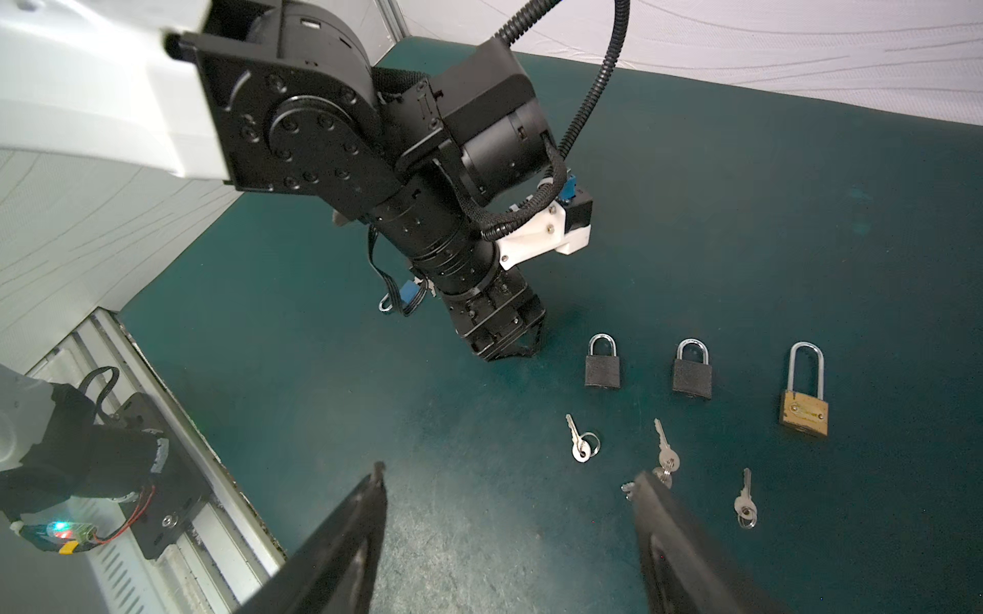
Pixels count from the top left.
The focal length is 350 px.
Should a hand pushing the key at (667,457) toward the gripper rest on its right side, camera's view?
yes
To grab the brass padlock at (804,414), should the operator jog the gripper to the left or right, as seen in the camera image?
right
Panning which way, left or right, would be a mistake if you want the key at (667,457) centred in the shot?
left
